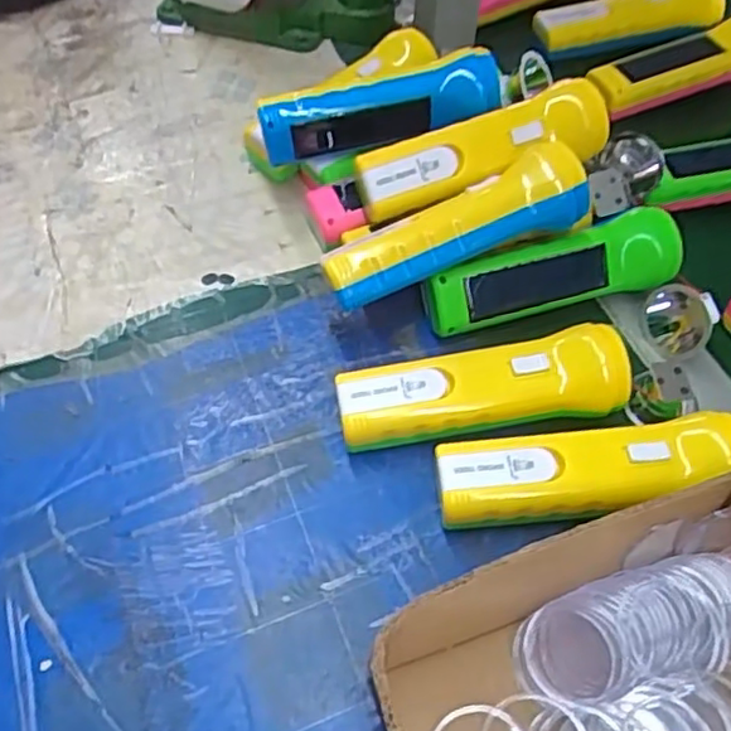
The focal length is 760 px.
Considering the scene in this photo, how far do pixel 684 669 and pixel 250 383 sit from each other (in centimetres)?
26.8

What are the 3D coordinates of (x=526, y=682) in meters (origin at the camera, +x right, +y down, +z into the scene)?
(0.072, 0.141, 0.340)

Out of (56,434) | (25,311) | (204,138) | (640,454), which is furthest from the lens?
(204,138)

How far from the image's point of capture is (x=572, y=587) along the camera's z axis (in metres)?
0.356

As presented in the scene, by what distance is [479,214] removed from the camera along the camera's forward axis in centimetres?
42.9

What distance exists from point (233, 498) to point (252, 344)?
10.2cm

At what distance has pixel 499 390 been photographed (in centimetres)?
41.0

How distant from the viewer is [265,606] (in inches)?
14.87

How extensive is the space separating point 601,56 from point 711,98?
0.100 metres

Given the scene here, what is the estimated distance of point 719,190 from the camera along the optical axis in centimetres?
53.7

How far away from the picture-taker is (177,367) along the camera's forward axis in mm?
457

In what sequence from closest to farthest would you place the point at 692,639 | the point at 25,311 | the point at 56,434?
the point at 692,639
the point at 56,434
the point at 25,311

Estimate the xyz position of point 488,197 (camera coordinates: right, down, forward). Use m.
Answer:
(0.070, -0.096, 0.434)

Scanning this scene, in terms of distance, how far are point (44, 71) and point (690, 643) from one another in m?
0.621

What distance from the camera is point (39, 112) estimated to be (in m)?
0.595

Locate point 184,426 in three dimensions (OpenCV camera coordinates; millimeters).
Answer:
(-102, 35, 431)

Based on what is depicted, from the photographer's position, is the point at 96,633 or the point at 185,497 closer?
the point at 96,633

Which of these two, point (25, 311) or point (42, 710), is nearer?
point (42, 710)

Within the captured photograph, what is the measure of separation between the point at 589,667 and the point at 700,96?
51.0 centimetres

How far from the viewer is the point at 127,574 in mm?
386

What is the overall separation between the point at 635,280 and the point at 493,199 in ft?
0.367

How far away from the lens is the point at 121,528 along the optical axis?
399 millimetres

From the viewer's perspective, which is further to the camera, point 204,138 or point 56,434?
point 204,138
